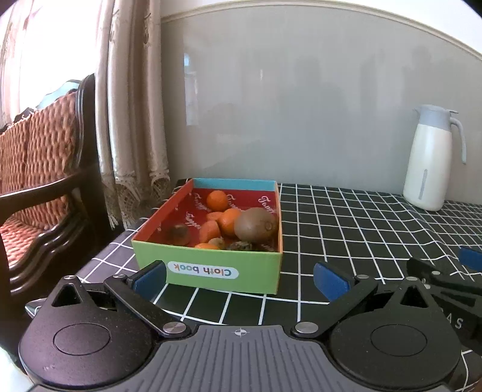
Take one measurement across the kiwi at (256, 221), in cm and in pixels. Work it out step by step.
Real size: about 4.7 cm
Endpoints: (251, 243), (260, 207)
Size in pixels = sqrt((260 - 251)^2 + (243 - 207)^2) = 37 px
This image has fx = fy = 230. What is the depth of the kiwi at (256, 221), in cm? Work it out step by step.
Distance = focal length * real size / size in pixels = 230 * 4.7 / 37 = 29.2 cm
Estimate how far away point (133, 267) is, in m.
0.275
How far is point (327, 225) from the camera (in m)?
0.387
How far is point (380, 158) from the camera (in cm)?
53.0
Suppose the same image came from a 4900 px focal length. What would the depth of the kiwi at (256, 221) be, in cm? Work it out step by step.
Distance = focal length * real size / size in pixels = 4900 * 4.7 / 37 = 622.4 cm
